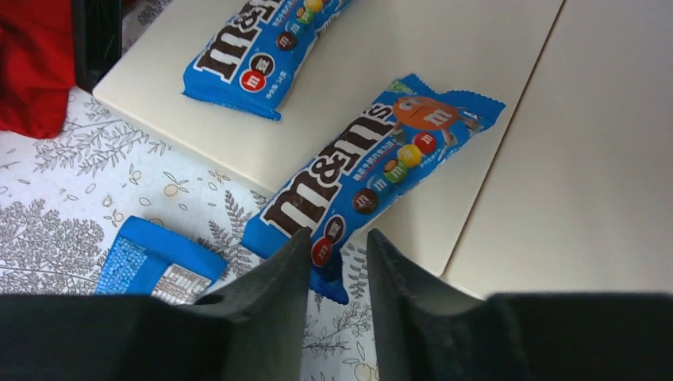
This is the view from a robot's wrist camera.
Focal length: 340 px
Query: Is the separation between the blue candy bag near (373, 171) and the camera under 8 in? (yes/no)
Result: Yes.
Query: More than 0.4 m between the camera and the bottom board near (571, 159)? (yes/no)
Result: No.
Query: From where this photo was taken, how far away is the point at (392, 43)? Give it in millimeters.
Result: Approximately 209 mm.
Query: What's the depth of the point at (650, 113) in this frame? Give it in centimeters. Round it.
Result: Approximately 19 cm.
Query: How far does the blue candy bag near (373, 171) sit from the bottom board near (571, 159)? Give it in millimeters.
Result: Approximately 114 mm.
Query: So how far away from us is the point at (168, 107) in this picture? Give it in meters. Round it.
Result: Approximately 0.20 m.
